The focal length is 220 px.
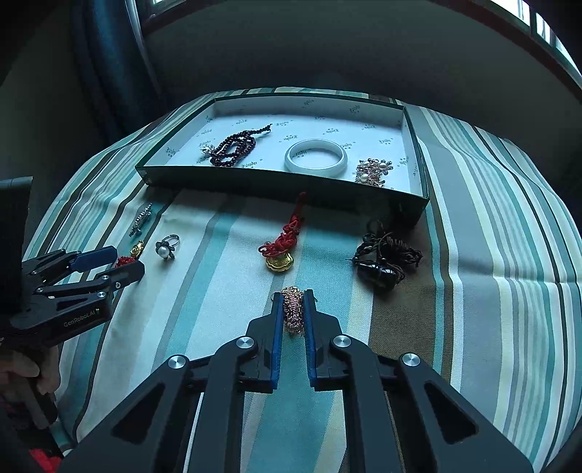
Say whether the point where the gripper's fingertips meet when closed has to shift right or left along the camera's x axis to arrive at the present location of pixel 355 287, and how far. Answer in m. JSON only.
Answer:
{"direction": "right", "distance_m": 0.042}

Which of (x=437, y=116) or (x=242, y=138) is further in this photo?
(x=437, y=116)

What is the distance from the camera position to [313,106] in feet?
0.995

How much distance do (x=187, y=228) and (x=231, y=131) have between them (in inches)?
7.43

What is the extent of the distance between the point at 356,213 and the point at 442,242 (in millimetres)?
84

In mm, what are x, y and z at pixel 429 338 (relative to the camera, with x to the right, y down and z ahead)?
(94, 66, 127)

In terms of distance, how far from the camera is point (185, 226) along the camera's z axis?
201mm

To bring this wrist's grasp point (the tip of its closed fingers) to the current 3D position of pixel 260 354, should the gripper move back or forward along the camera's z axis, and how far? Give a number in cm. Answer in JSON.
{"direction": "back", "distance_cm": 5.5}

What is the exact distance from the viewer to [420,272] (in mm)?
155

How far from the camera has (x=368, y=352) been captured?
0.070 meters

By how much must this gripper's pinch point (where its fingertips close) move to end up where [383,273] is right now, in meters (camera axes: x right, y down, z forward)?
(0.059, -0.017, 0.016)

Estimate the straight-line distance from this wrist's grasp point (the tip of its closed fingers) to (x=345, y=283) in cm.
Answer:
4.6

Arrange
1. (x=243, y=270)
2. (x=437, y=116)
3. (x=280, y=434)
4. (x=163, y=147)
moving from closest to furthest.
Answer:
(x=280, y=434) → (x=243, y=270) → (x=163, y=147) → (x=437, y=116)

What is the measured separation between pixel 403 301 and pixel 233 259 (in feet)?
0.441

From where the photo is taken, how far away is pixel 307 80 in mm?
589

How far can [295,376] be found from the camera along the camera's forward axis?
0.124 m

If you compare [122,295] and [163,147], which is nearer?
[122,295]

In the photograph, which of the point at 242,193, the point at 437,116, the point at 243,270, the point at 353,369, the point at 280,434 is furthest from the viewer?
the point at 437,116

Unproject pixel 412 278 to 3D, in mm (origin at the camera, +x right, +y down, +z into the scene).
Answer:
(89, 26, 153)

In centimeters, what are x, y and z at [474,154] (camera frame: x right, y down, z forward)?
(30.9, -15.7, 27.2)

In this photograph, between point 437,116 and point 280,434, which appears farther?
point 437,116

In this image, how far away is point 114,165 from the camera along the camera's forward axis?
12.38 inches

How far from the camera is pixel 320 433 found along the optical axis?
3.98 inches

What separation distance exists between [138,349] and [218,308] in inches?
3.28

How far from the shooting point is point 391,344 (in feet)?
0.425

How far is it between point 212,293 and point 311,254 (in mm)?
82

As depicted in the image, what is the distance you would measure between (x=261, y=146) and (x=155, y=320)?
9.12 inches
